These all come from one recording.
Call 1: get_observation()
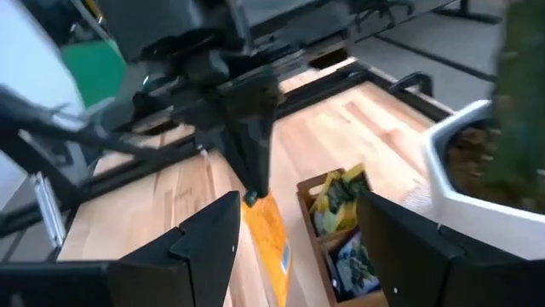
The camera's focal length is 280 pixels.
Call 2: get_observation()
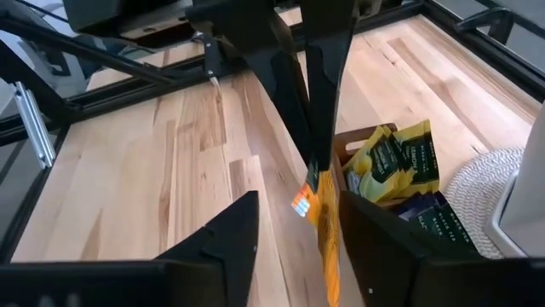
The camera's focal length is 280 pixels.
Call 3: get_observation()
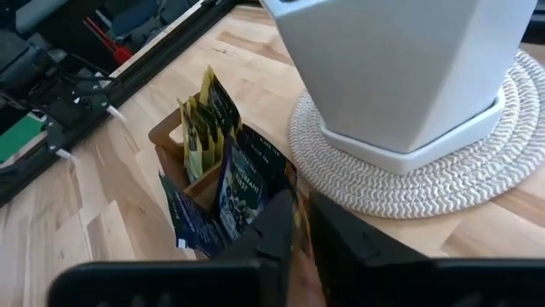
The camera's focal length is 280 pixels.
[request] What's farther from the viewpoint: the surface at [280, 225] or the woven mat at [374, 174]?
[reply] The woven mat at [374, 174].
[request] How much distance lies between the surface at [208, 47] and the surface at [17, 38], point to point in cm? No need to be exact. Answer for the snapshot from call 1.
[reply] 337 cm.
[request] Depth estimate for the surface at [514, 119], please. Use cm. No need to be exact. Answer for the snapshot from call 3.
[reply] 18 cm.
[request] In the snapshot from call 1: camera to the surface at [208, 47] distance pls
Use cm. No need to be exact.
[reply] 17 cm.
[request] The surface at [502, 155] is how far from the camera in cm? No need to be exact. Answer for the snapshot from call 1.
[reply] 20 cm.
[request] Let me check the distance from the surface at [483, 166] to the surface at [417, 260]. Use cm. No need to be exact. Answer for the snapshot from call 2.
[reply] 31 cm.
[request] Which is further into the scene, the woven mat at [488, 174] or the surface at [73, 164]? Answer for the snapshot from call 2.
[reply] The surface at [73, 164].
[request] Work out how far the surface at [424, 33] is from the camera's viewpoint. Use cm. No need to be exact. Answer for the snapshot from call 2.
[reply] 48 cm.
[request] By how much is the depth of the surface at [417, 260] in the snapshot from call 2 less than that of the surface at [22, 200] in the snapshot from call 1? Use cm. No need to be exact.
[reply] 59 cm.
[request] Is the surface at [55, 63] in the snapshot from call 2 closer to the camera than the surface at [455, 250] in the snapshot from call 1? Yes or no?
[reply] No.
